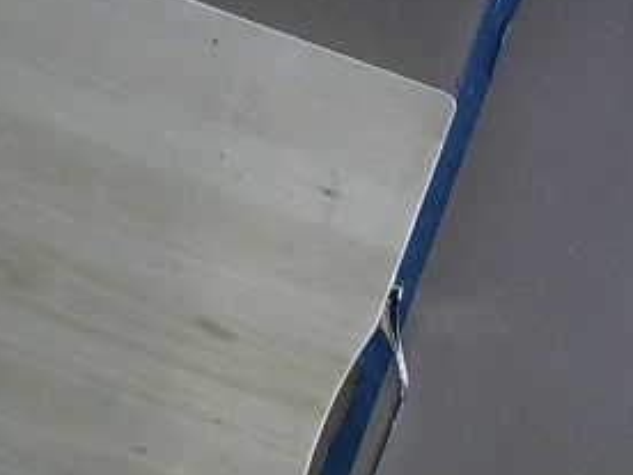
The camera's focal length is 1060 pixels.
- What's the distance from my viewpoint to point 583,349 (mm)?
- 366 mm.
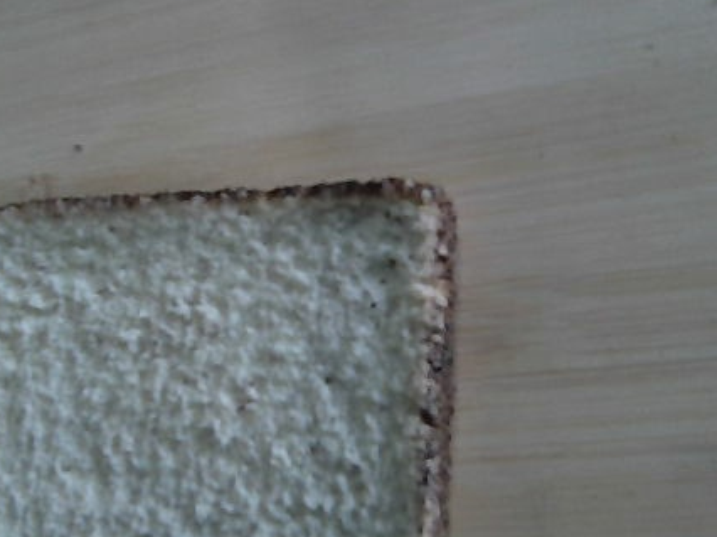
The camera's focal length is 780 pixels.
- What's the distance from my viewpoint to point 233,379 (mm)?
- 154 mm.
